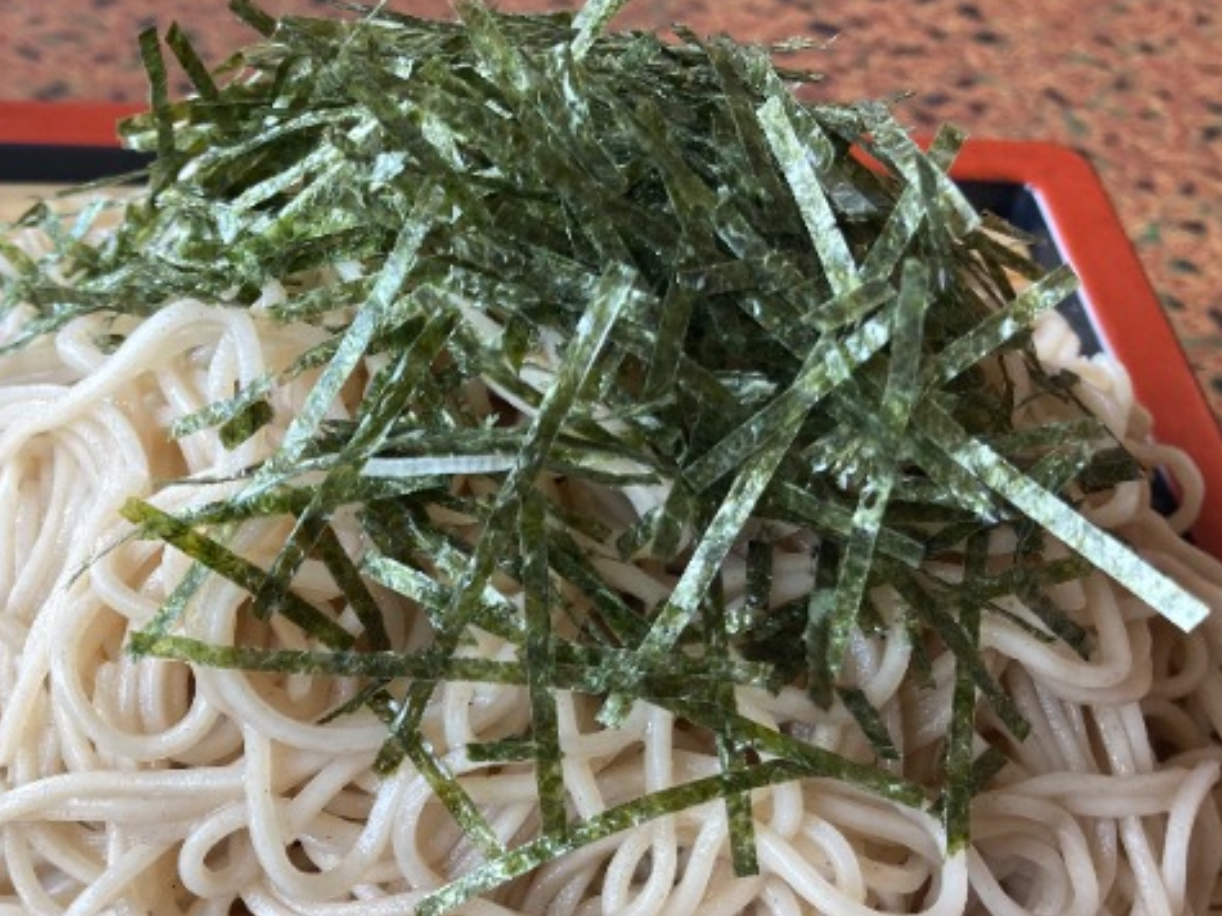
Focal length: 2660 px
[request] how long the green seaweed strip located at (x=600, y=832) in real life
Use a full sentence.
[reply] The true length of the green seaweed strip located at (x=600, y=832), not its pixel size, is 4.3 cm.
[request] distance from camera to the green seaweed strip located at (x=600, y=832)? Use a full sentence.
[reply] From where the picture was taken, the green seaweed strip located at (x=600, y=832) is about 28.0 cm away.
